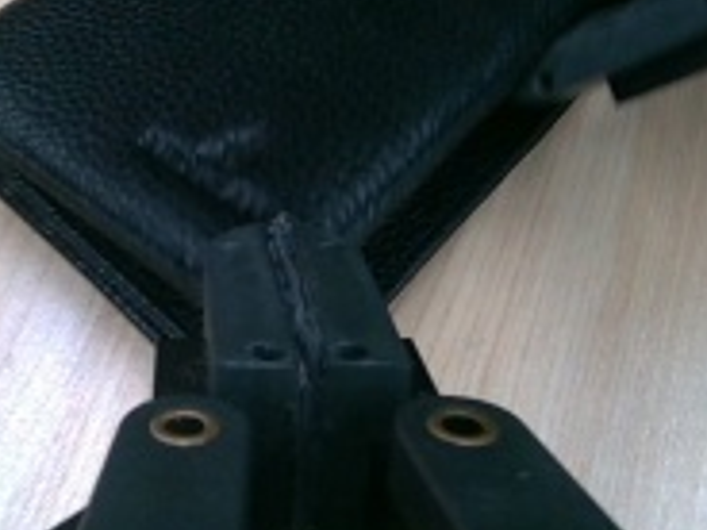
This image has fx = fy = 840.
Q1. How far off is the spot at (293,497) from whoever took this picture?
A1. 8.1 centimetres.

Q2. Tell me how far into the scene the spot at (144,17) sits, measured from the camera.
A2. 14.3 centimetres.

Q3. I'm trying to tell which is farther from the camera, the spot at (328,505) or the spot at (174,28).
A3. The spot at (174,28).

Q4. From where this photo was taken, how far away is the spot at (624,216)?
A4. 19.0 centimetres.

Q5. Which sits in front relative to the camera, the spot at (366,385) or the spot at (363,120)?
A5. The spot at (366,385).

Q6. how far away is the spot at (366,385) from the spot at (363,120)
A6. 6.3 centimetres.

